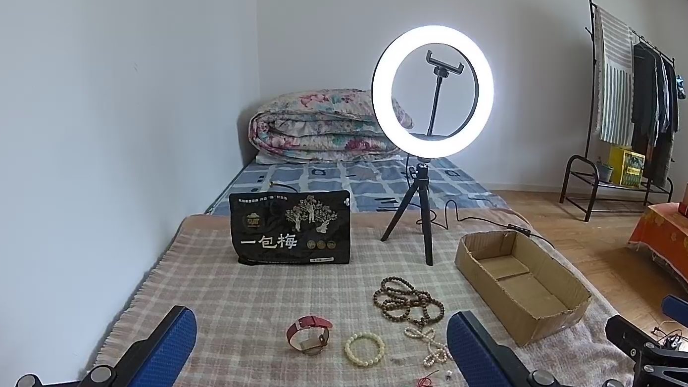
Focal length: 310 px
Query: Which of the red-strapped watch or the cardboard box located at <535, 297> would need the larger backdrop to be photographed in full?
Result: The cardboard box
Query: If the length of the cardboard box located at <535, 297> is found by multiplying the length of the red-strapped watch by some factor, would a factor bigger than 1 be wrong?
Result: No
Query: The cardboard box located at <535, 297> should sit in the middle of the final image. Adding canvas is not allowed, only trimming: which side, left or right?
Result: Left
